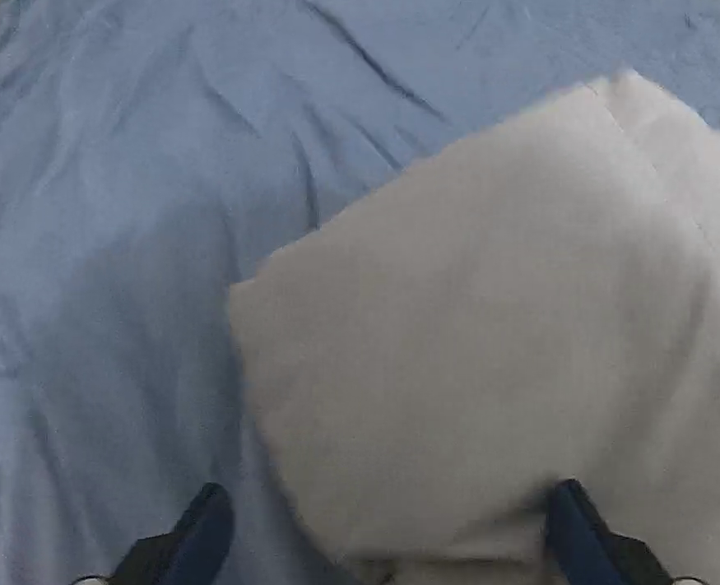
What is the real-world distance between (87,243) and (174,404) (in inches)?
6.57

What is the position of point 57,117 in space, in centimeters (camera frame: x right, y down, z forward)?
(-33.5, -20.6, 47.6)

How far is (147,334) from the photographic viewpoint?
320 millimetres

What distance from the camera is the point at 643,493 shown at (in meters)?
0.097

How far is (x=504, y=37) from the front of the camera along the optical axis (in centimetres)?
63.6

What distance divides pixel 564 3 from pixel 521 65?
0.322 metres

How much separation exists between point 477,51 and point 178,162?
40.2 cm

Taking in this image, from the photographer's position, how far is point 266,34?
59.4 centimetres

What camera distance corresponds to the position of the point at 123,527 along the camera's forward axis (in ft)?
0.778

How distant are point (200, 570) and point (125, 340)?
26.2 cm

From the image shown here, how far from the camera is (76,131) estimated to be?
1.498 ft

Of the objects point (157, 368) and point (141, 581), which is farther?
point (157, 368)

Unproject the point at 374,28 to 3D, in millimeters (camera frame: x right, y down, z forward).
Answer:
(14, -357, 626)

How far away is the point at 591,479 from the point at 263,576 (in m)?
0.193

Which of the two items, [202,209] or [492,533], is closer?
[492,533]

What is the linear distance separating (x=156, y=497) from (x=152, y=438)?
3.7 centimetres

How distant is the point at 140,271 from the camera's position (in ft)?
1.153

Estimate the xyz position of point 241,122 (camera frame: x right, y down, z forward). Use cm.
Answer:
(-11.5, -16.7, 47.3)

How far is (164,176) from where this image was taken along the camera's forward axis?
0.416 m

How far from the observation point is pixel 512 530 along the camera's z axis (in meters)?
0.098

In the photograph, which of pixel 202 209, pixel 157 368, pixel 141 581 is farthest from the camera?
pixel 202 209

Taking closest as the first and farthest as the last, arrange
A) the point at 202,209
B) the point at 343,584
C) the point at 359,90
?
the point at 343,584
the point at 202,209
the point at 359,90

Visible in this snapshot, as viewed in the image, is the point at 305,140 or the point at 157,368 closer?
the point at 157,368
